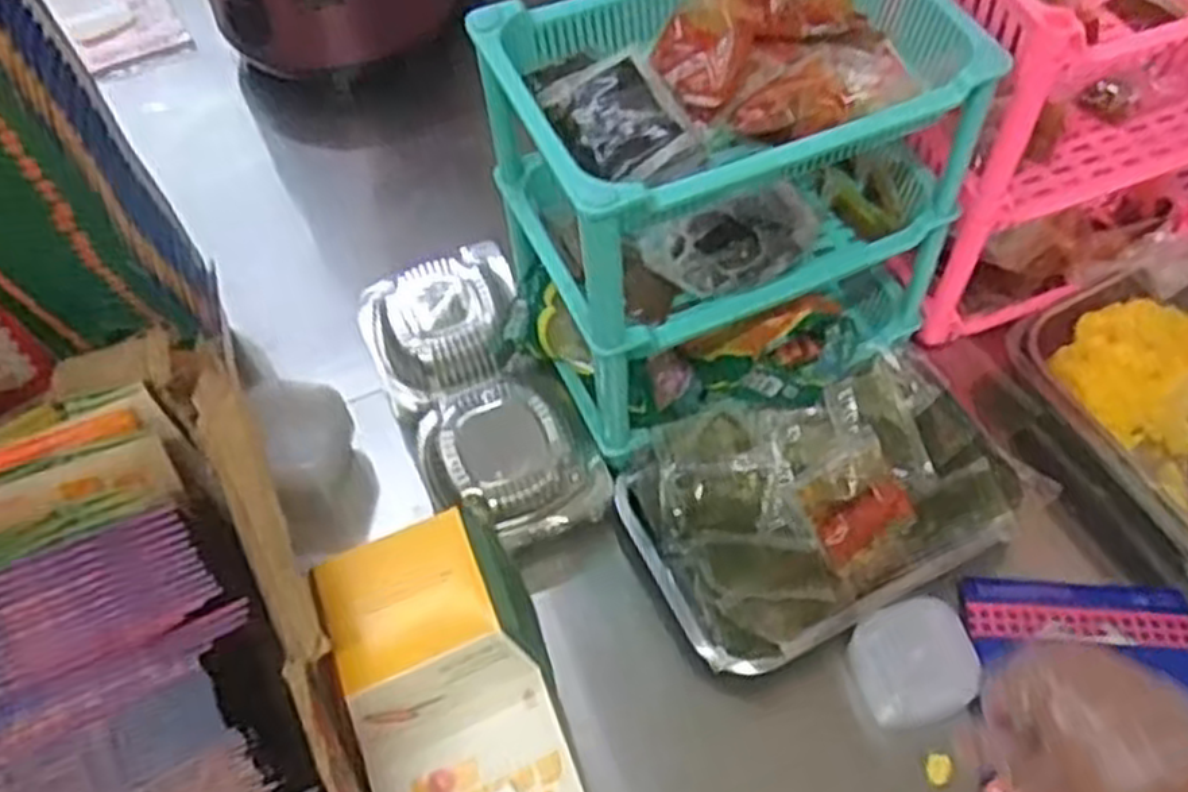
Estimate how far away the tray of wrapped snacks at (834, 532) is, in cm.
82.0
